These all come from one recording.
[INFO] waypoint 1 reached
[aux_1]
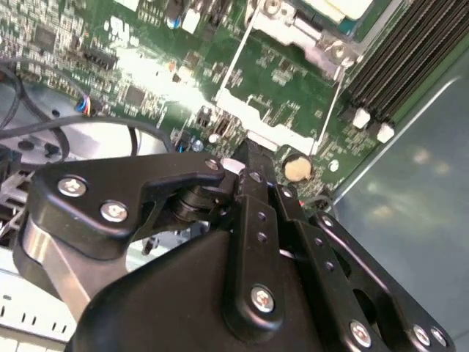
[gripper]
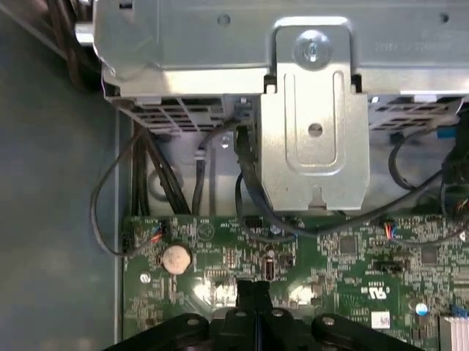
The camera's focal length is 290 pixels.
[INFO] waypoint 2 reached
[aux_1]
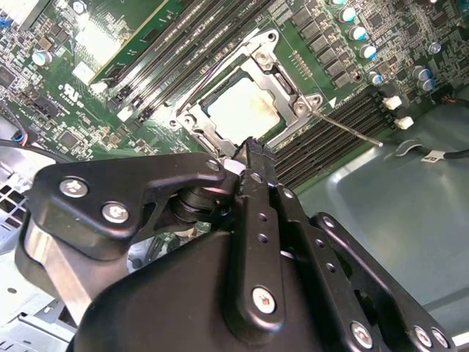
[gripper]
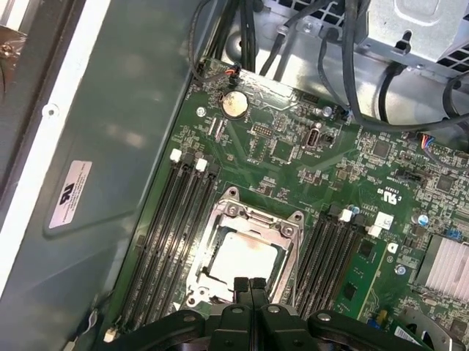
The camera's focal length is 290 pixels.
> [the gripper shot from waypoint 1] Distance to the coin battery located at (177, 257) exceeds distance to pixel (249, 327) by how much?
10.7 centimeters
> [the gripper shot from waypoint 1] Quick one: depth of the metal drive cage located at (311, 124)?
13.0 centimeters
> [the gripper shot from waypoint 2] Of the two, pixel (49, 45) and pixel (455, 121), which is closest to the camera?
pixel (49, 45)
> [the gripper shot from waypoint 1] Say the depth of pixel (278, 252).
20.8 centimeters
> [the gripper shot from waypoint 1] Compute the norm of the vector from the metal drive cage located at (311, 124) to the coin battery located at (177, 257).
13.1 centimeters
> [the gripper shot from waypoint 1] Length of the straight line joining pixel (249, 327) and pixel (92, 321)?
12.0 centimeters
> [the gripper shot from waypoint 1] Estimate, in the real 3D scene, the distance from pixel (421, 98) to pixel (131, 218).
19.2 centimeters
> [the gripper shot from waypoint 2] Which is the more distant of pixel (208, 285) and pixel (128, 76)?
pixel (208, 285)
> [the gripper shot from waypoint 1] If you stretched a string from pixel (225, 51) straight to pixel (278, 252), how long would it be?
13.9 centimeters
